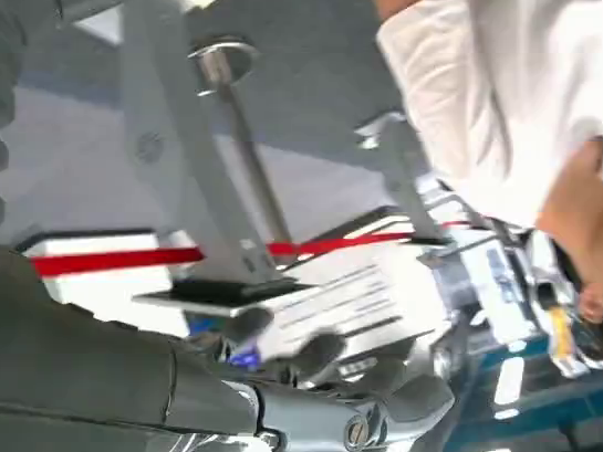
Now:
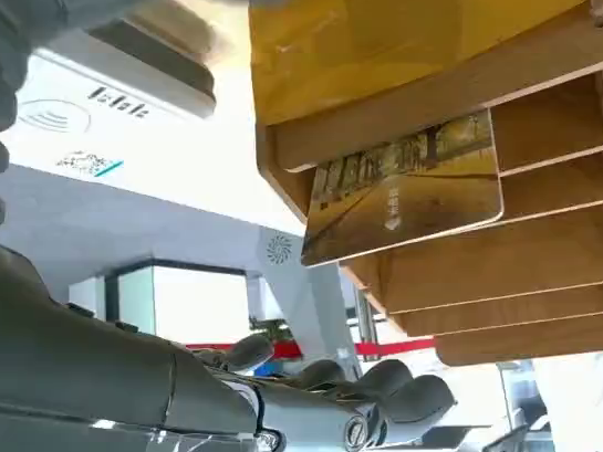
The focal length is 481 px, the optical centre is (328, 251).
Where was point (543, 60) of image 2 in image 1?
out of view
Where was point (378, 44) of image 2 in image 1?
out of view
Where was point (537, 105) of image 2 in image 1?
out of view
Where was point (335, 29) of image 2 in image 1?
out of view
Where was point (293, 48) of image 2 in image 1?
out of view
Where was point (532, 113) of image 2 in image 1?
out of view
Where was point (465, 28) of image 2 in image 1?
out of view
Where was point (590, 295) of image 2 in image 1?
out of view
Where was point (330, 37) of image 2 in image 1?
out of view
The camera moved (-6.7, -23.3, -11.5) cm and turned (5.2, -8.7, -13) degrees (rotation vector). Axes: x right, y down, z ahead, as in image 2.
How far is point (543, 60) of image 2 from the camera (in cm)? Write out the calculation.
In image 1: out of view, so can't triangulate
Estimated depth ≈ 12.2 cm
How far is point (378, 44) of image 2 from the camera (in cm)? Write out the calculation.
In image 1: out of view, so can't triangulate
Estimated depth ≈ 14.6 cm
